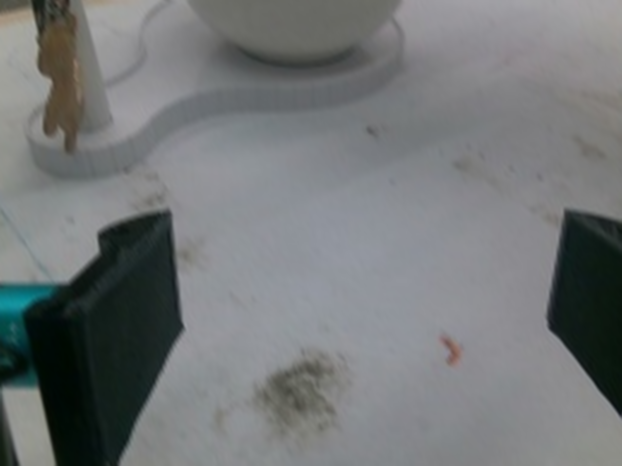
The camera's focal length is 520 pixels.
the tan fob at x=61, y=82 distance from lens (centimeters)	20.2
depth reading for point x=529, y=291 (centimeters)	20.4
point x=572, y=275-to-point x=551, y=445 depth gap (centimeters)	5.6
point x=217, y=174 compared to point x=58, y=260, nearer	point x=58, y=260
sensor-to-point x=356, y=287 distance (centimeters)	20.3
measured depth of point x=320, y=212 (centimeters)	23.3
